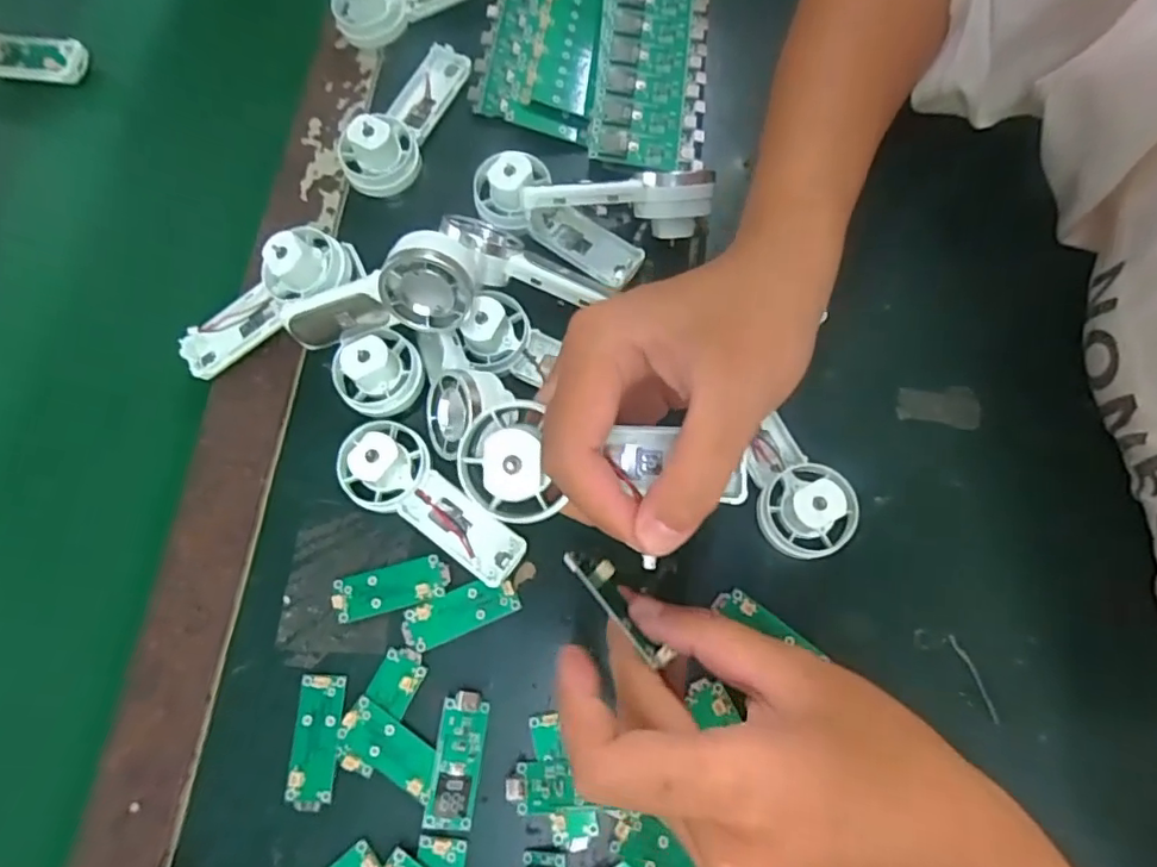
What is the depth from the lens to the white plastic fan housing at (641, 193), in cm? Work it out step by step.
Edges: (522, 208), (712, 200)
Physical span across the line of sight ≈ 9.2 cm
Apparent span = √((712 − 522)² + (208 − 200)²) = 190 px
Focal length ≈ 670 px
Depth = focal length × physical span / apparent span = 670 × 9.2 / 190 = 32.4 cm
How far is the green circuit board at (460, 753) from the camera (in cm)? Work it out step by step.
Edges: (469, 690), (446, 833)
Physical span across the line of sight ≈ 6.0 cm
Apparent span = √((469 − 446)² + (833 − 690)²) = 145 px
Depth = focal length × physical span / apparent span = 670 × 6.0 / 145 = 27.7 cm
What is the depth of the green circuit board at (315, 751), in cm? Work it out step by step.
Edges: (325, 675), (305, 812)
Physical span across the line of sight ≈ 5.8 cm
Apparent span = √((325 − 305)² + (812 − 675)²) = 138 px
Depth = focal length × physical span / apparent span = 670 × 5.8 / 138 = 28.2 cm
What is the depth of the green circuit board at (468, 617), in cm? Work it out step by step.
Edges: (403, 637), (513, 588)
Physical span across the line of sight ≈ 5.3 cm
Apparent span = √((513 − 403)² + (637 − 588)²) = 120 px
Depth = focal length × physical span / apparent span = 670 × 5.3 / 120 = 29.6 cm
